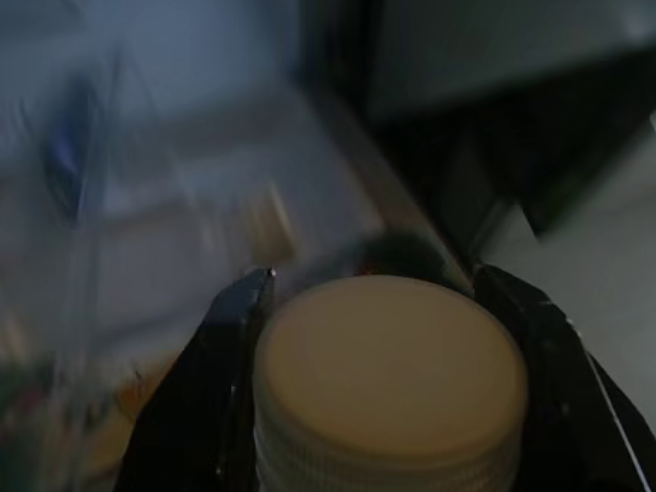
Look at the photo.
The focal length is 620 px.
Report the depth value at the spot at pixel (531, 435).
roughly 7.5 cm
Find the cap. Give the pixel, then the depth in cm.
(389, 388), 7.3 cm
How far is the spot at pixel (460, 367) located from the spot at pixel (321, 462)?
roughly 2.0 cm
